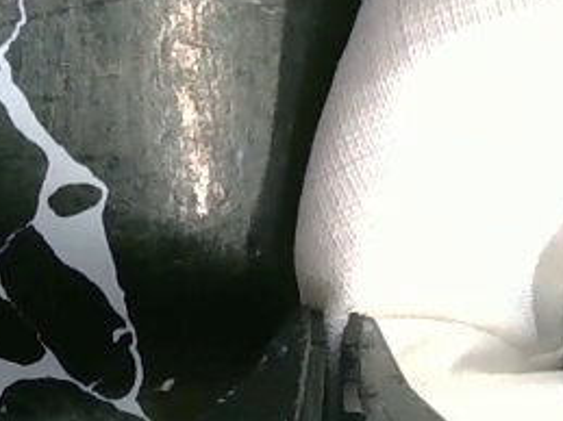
Prompt: Is the point at <409, 248> at less than 7 cm from the camera?
Response: no

Prompt: Is the point at <185, 57> at less than 7 cm from the camera?
Response: no

Prompt: Is the point at <409, 37> at less than 5.1 cm from the camera?
Response: no

